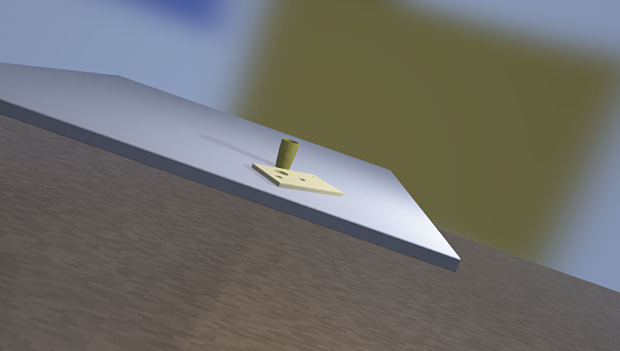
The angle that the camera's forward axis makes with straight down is 79 degrees.
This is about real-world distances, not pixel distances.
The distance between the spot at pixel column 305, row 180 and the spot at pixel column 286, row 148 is 11.6 cm.
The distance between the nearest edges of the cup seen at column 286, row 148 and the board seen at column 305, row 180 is 3.1 cm.
